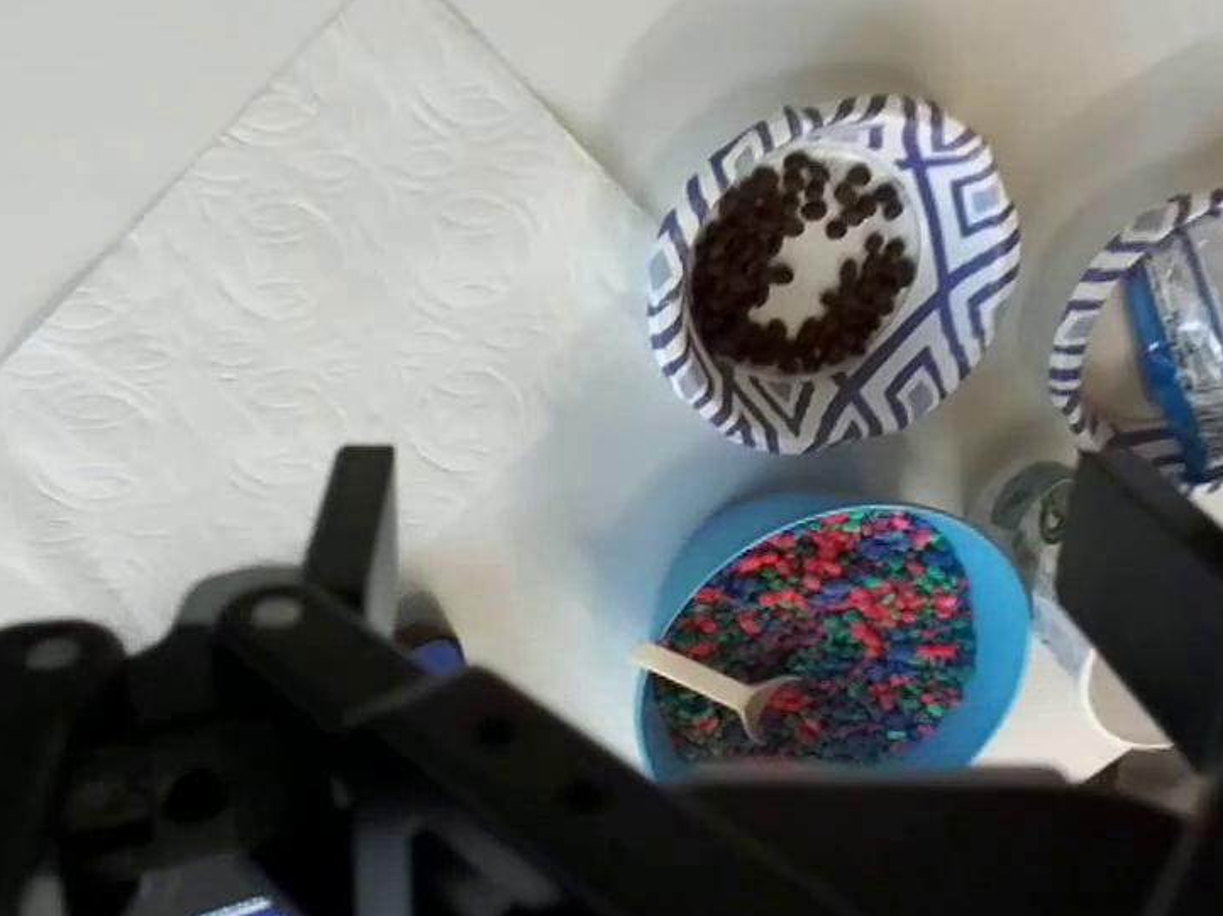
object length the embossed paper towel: 0.28 m.
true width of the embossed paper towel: 0.18 m.
